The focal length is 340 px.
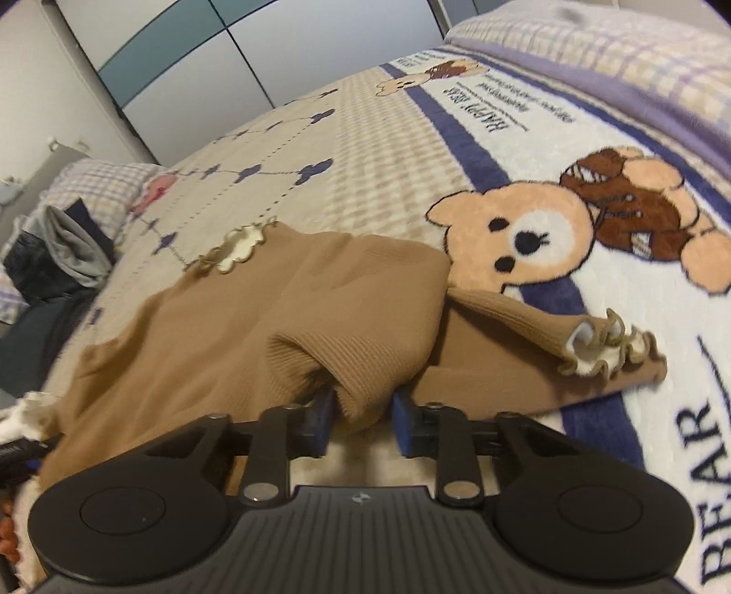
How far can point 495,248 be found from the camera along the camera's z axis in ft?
0.688

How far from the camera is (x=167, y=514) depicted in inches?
1.75

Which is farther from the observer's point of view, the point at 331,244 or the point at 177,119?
the point at 177,119

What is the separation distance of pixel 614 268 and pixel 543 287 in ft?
0.159

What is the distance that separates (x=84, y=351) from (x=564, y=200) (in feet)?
1.569

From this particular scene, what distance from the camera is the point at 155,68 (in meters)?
1.142

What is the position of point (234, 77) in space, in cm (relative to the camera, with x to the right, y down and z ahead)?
(-59.4, -109.7, 125.3)

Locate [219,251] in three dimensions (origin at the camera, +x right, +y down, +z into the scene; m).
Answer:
(-0.154, -0.065, 0.348)

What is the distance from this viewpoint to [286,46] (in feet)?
3.804

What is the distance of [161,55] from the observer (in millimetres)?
1100

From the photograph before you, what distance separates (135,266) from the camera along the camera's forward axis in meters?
0.547

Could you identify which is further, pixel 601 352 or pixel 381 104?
pixel 381 104

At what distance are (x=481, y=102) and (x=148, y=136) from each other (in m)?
1.799

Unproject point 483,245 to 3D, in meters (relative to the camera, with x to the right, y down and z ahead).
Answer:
(0.083, -0.043, 0.216)

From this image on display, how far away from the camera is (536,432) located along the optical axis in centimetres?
7.5

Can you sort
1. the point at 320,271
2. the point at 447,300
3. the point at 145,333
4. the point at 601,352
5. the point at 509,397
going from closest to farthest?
the point at 601,352 < the point at 509,397 < the point at 447,300 < the point at 320,271 < the point at 145,333

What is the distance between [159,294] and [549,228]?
0.396 meters

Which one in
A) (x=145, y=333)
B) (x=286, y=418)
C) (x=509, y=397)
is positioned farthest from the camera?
(x=145, y=333)

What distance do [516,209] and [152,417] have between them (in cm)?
32.4

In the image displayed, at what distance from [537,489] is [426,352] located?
109 mm

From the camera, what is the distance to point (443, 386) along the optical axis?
0.154 m

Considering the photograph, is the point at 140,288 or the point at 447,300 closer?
the point at 447,300

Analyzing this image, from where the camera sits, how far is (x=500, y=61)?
519 millimetres
